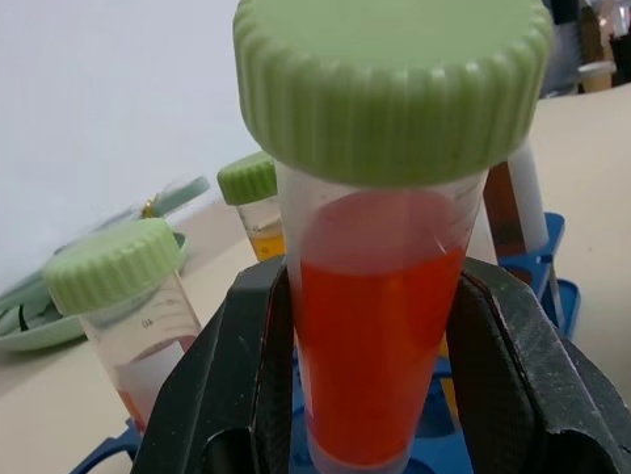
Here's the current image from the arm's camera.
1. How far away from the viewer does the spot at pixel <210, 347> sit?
About 6.8 cm
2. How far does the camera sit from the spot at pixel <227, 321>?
About 7.2 cm
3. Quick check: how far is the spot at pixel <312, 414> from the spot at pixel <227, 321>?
About 3.6 cm
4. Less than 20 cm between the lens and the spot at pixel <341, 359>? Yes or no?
Yes
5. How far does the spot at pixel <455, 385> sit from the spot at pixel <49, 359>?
About 39.6 cm
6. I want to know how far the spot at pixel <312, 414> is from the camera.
About 9.9 cm
